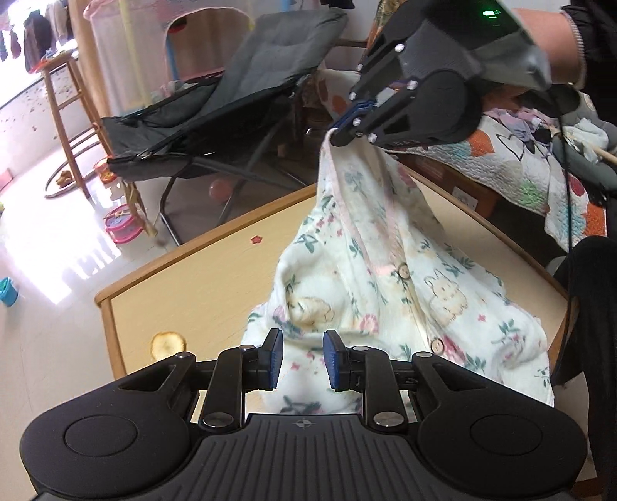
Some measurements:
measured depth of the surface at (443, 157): 33.4 inches
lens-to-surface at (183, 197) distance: 47.1 inches
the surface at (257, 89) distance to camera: 34.5 inches
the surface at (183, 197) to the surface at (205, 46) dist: 71.7 inches
